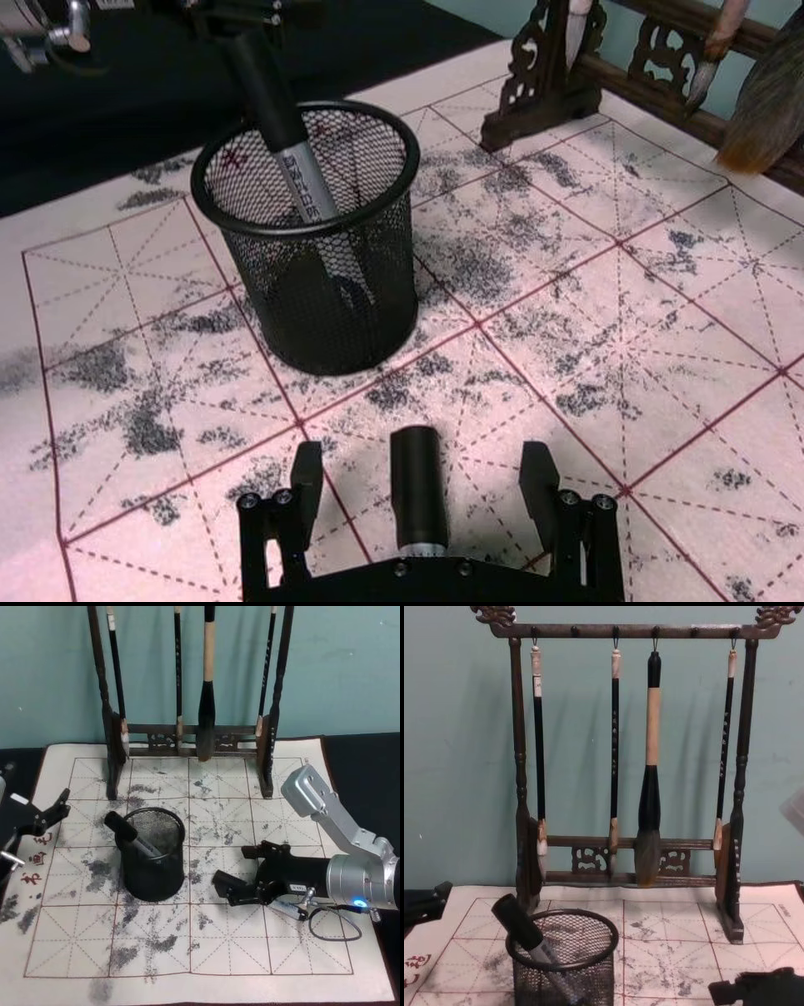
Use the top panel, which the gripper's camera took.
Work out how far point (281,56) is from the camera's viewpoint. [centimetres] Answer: Roughly 48.0 centimetres.
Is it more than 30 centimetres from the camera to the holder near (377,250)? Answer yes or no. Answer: no
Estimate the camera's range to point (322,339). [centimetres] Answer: 22.5 centimetres, roughly.
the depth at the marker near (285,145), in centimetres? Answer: 21.0 centimetres or so.
